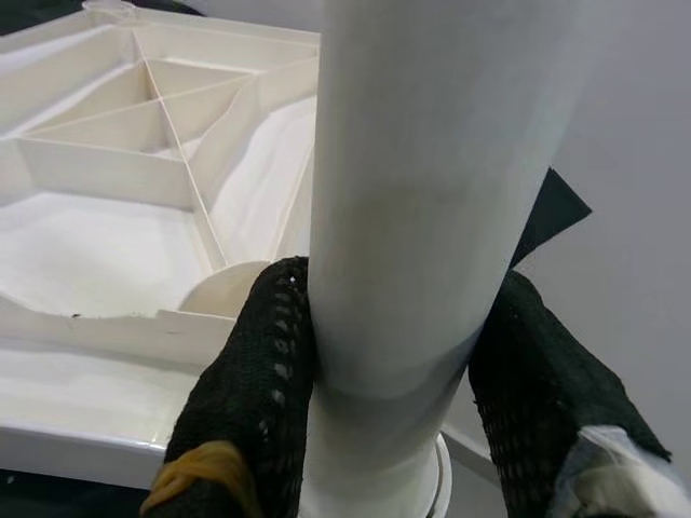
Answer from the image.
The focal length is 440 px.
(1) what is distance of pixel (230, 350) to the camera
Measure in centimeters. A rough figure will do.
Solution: ~6 cm.
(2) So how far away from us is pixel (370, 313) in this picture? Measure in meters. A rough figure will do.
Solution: ~0.06 m.
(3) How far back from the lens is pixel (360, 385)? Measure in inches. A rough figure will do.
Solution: ~3 in.
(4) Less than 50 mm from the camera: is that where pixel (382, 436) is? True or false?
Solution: False.
